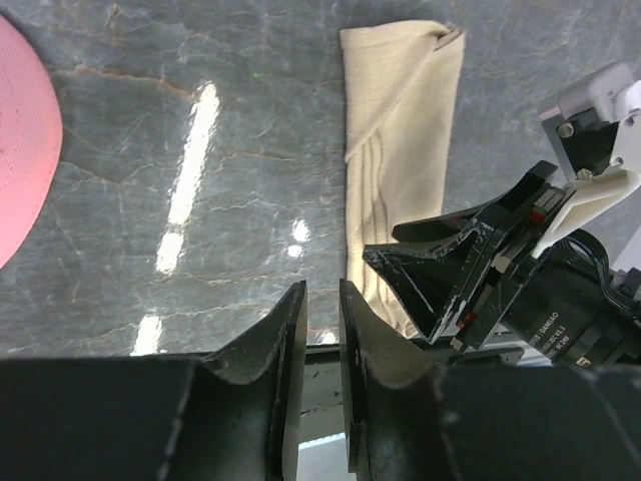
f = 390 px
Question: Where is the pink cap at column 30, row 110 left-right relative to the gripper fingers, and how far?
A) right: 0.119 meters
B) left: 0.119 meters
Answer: B)

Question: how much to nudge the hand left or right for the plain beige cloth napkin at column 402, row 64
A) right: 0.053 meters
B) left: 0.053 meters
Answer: A)

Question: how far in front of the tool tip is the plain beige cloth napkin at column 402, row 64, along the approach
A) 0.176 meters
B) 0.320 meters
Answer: A)

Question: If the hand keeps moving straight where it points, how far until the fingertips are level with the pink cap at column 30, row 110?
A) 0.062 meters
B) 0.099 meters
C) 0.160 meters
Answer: A)

